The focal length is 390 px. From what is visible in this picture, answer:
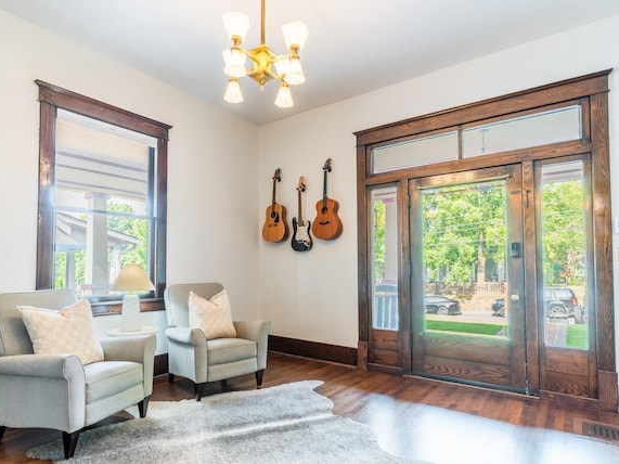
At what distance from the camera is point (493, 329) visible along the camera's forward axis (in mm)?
3575

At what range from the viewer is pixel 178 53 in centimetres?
355

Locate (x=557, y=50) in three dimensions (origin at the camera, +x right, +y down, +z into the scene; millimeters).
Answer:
(2116, -1549, 3339)

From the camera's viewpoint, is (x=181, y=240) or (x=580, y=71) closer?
(x=580, y=71)

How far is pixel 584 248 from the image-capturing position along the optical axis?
321 cm

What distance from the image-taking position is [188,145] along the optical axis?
14.3ft

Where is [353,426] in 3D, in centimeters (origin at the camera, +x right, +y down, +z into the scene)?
(31, 135, 268)

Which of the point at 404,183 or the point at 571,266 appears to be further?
the point at 404,183

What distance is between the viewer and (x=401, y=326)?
4036 millimetres

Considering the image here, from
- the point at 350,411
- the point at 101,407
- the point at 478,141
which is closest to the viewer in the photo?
the point at 101,407

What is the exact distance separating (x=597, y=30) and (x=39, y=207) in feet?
15.6

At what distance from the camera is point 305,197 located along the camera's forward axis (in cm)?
486

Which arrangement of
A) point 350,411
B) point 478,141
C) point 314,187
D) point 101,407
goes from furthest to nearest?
point 314,187 → point 478,141 → point 350,411 → point 101,407

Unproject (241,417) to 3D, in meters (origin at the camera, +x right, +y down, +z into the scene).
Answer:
(-0.50, 1.35, 2.79)

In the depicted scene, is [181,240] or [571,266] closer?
[571,266]

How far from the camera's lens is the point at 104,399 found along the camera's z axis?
2409 mm

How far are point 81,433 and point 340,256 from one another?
294cm

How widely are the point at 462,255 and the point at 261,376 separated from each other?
7.39ft

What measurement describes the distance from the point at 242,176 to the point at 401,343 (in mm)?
2845

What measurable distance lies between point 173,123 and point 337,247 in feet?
7.63

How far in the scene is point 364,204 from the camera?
436 centimetres

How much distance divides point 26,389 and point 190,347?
47.3 inches

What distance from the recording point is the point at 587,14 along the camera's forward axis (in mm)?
3085
